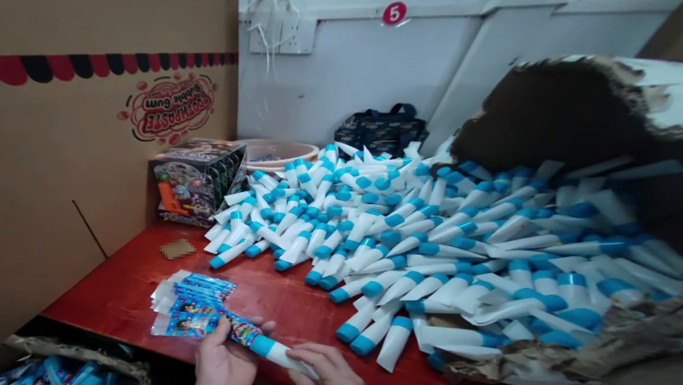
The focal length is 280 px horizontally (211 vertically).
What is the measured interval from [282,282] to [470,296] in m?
0.293

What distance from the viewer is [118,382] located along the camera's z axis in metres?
0.311

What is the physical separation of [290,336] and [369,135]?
2.293 ft

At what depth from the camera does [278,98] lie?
904 millimetres

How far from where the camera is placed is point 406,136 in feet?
2.961

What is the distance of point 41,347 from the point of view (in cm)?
28.1

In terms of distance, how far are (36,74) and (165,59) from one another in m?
0.293

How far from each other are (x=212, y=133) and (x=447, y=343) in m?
0.819

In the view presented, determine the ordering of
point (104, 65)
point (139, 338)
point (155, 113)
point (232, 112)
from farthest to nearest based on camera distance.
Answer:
point (232, 112), point (155, 113), point (104, 65), point (139, 338)

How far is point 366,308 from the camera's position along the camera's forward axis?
454 mm

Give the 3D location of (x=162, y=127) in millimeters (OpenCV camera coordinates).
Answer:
(-377, -194, 557)

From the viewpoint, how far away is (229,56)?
828 mm

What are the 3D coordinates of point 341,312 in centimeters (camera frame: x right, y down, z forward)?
(0.6, 26.9, 45.1)

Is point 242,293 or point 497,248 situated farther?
point 497,248

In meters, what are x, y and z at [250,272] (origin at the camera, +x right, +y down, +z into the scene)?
(-0.169, 0.203, 0.492)

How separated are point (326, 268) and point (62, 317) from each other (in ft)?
1.538

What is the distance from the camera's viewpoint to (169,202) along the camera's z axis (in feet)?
1.857

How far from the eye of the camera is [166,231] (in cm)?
55.2

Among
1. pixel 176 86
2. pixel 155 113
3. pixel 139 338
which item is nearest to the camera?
pixel 139 338

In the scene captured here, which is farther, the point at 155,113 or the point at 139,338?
the point at 155,113

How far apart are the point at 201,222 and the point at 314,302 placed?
35.3 centimetres

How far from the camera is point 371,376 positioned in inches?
13.99

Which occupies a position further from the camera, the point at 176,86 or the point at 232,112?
the point at 232,112
